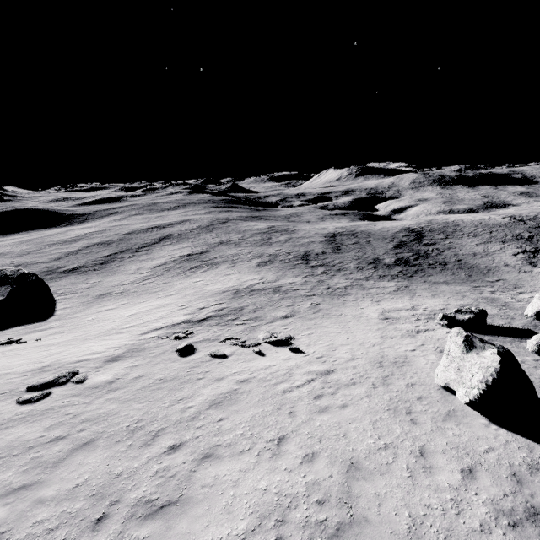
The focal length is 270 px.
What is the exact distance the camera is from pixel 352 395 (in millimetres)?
10664

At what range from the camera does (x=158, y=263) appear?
52.2 meters

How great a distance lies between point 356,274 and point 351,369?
2785 cm

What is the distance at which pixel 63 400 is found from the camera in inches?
447

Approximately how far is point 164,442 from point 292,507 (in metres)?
4.49

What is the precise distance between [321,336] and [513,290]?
30883 millimetres

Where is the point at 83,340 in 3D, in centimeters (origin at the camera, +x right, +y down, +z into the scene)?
(-1370, 519, 1988)

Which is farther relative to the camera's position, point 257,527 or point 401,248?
point 401,248

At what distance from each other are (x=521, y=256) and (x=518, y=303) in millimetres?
23311

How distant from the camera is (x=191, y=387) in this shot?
11.9 meters

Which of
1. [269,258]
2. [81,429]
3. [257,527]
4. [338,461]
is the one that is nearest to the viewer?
[257,527]

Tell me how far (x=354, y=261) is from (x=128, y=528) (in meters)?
42.9

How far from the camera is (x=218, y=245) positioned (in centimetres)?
5975

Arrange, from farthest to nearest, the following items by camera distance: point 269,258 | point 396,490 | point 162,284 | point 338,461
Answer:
point 269,258, point 162,284, point 338,461, point 396,490

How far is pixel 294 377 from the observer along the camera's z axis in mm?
12266

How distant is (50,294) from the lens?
3775 centimetres

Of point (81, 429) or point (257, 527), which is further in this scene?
point (81, 429)

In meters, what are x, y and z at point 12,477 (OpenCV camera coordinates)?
(-7.18, 5.77, 7.52)

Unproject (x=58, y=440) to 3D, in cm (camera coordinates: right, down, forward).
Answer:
(-695, 562, 888)

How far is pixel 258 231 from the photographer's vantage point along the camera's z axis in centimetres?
6994

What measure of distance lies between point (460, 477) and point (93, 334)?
23839 mm

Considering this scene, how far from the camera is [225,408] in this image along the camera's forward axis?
10180 mm

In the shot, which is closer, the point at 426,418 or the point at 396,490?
the point at 396,490
